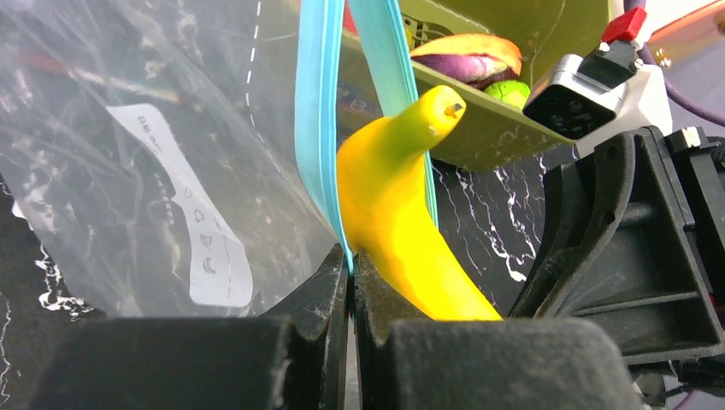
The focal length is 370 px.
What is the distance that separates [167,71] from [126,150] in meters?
0.09

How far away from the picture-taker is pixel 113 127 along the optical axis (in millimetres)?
342

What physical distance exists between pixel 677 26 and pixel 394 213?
47.2 cm

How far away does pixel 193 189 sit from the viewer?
355mm

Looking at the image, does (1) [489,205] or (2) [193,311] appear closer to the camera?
(2) [193,311]

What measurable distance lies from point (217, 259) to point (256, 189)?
0.261 feet

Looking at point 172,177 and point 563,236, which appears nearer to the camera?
point 563,236

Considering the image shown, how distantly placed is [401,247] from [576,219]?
121 mm

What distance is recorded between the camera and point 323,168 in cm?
11.6

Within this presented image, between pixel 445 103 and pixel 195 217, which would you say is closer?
pixel 445 103

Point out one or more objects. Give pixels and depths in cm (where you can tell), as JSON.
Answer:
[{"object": "zip-top bag", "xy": [145, 128], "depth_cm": 35.2}, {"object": "zipper", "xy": [315, 111]}]

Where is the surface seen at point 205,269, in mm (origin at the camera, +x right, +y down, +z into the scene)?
(-140, 57, 342)

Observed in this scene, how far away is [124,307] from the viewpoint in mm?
311

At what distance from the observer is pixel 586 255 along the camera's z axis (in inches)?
6.42

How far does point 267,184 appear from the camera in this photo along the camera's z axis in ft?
1.26

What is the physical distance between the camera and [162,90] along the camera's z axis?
36.6 centimetres

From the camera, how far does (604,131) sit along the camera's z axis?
20.8cm

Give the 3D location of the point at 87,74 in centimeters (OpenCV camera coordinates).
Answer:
(-25.3, -12.6, 34.3)
